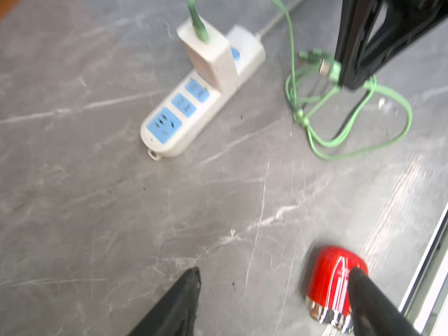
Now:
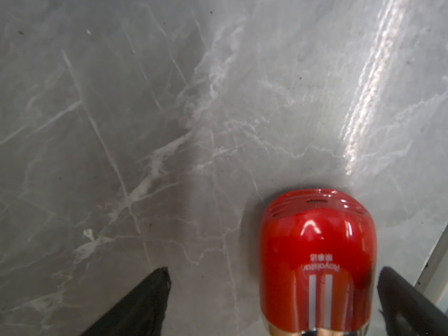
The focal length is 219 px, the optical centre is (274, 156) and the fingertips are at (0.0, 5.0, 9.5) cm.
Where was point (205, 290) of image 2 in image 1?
[270, 290]
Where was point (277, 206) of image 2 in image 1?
[327, 249]
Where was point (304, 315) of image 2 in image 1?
[331, 298]
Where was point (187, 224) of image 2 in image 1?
[279, 245]
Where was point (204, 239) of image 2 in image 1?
[283, 257]
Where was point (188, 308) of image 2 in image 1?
[255, 299]
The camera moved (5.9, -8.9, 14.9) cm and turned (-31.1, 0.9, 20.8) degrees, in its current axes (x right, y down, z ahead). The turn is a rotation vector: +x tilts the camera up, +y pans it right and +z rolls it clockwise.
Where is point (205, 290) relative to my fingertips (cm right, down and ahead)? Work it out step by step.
In image 1: (270, 290)
Lens distortion: small
Corrected for the turn = (270, 290) rotated by (31.1, -0.9, -20.8) degrees = (288, 154)
Parallax in y = 154 - 290 = -136 px
Pixels from centre = 154 - 156 = -2 px
Depth = (focal length * move down - pixels from centre * move ahead) / parallax = (219 * (-8.9) - (-2) * 14.9) / (-136) = (-1949.1 - (-29.8)) / (-136) = -1919.3 / (-136) = 14.1 cm
Right of the camera ~ -4.4 cm
Down from the camera ~ 8.1 cm
From the fingertips = (right, down, depth) - fingertips = (-4.4, 8.1, 14.1) - (0.0, 5.0, 9.5) = (-4.4, 3.1, 4.6) cm
Would closing now pinch that exact spot? no
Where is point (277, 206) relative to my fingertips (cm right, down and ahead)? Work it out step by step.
In image 1: (327, 249)
Lens distortion: small, but non-square pixels can throw off triangulation
Estimated depth ~ 10.3 cm
Right of the camera ~ 0.1 cm
Down from the camera ~ 2.2 cm
From the fingertips = (right, down, depth) - fingertips = (0.1, 2.2, 10.3) - (0.0, 5.0, 9.5) = (0.1, -2.8, 0.8) cm
Would closing now pinch that exact spot? no
